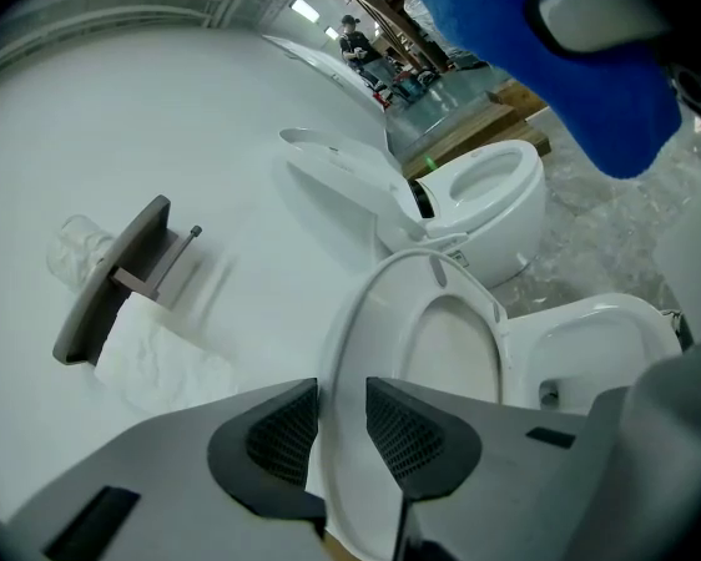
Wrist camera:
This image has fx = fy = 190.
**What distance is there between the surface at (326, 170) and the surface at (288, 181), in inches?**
about 7.4 inches

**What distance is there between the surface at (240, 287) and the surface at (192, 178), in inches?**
about 12.7 inches

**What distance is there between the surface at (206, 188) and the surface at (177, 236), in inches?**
about 6.3 inches

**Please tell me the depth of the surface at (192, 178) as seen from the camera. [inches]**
about 14.0 inches

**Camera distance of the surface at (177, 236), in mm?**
about 301 millimeters

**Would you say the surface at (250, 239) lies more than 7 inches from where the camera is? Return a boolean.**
true

